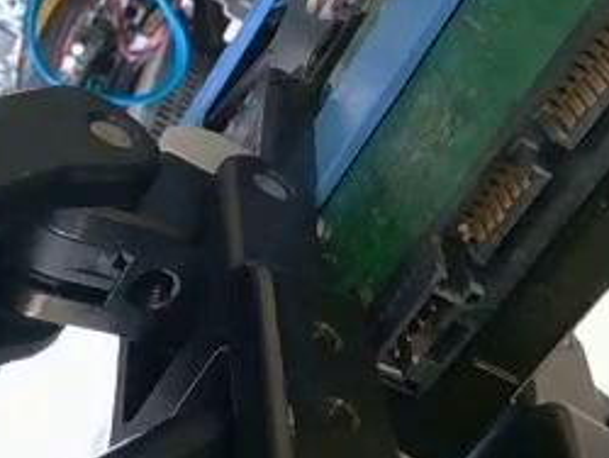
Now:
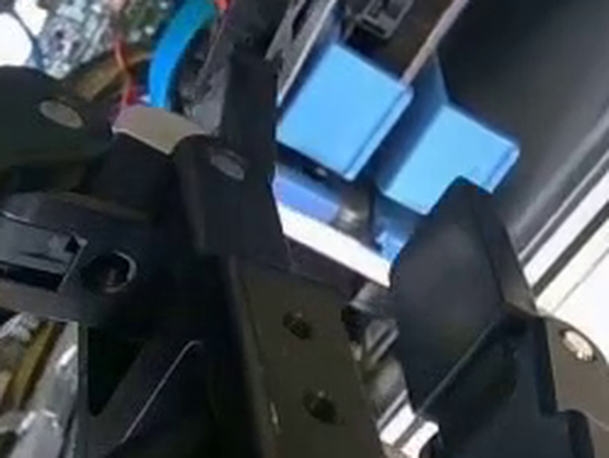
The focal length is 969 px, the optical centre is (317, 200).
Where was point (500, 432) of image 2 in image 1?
on the gripper
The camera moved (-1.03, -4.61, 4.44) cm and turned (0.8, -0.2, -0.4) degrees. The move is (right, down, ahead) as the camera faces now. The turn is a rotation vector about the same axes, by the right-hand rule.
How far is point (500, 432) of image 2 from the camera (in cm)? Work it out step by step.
Same point in image 1: it moves with the camera, so can't triangulate
Depth ~ 11.6 cm
